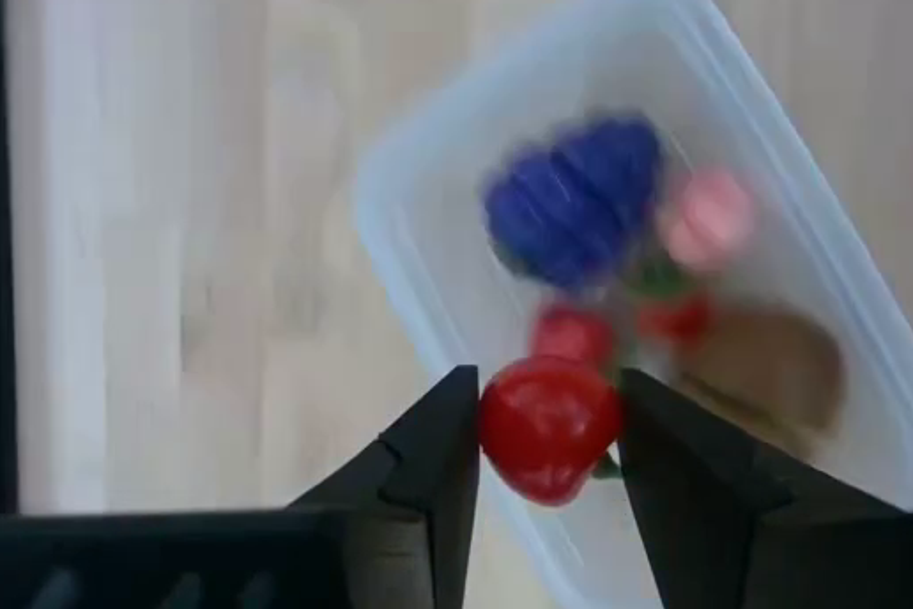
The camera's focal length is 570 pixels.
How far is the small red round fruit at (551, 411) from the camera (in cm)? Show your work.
Real span ~ 2.4 cm
Edge pixels: (504, 478), (585, 365)
Span in the image = sqrt((585 - 504)**2 + (478 - 365)**2) = 139 px
Distance = focal length * real span / span in the image = 570 * 2.4 / 139 = 9.8 cm
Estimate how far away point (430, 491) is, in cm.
6.2
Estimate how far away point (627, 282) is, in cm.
19.9
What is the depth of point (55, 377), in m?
0.30
